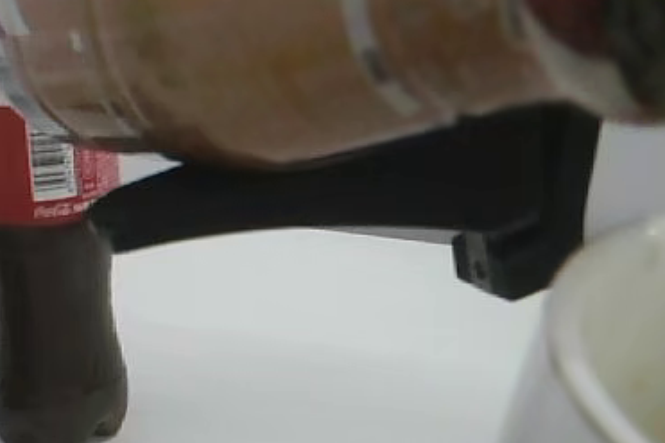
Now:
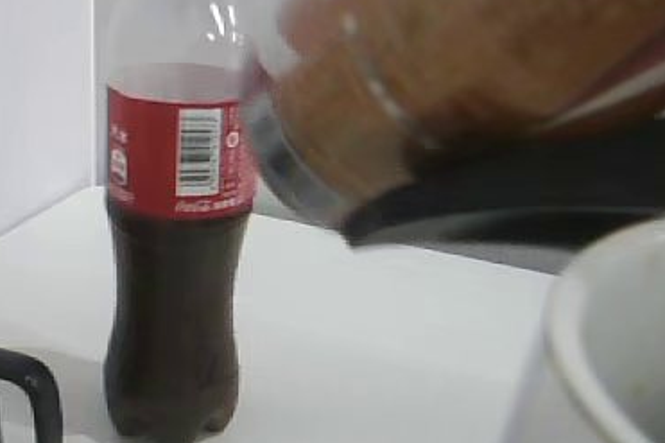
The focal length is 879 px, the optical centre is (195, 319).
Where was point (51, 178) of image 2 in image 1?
out of view
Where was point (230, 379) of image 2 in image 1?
[115, 381]
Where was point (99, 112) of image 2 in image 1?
out of view
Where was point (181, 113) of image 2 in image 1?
[29, 117]
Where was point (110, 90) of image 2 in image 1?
out of view
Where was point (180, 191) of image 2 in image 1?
[37, 195]
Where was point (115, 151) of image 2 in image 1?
out of view
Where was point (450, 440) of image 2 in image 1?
[340, 418]
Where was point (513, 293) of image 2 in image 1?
[396, 268]
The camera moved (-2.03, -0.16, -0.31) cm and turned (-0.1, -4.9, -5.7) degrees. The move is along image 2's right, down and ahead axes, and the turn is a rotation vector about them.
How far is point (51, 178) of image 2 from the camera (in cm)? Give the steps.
Match in image 1: out of view, so can't triangulate
Estimated depth ≈ 65.0 cm
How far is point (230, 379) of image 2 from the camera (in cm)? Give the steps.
Match in image 1: (115, 381)
Lens distortion: small
Corrected for the turn = (115, 381) rotated by (0.1, 4.9, 5.7) degrees = (185, 375)
Parallax in x = 185 − 230 = -45 px
Pixels from centre = 185 − 195 = -10 px
Depth = (focal length × move right − pixels from centre × move ahead) ÷ parallax = (879 × (-2.03) − (-10) × (-0.31)) ÷ (-45) = (-1784.37 − 3.1) ÷ (-45) = -1787.47 ÷ (-45) = 39.7 cm
